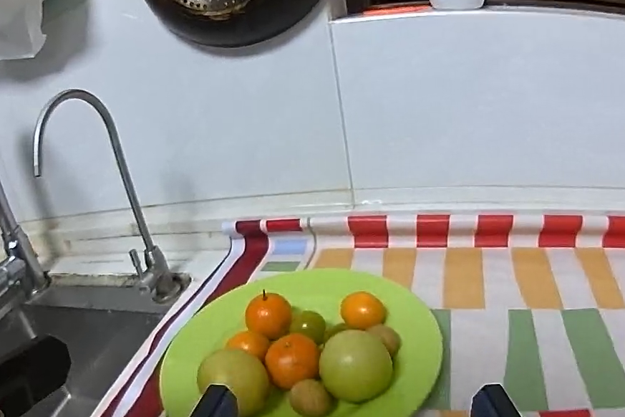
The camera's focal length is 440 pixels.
(1) teleop here, will the big fruit at pixel x=354, y=360 fit between the pads at 8.4 cm open? Reply YES or NO.
Solution: YES
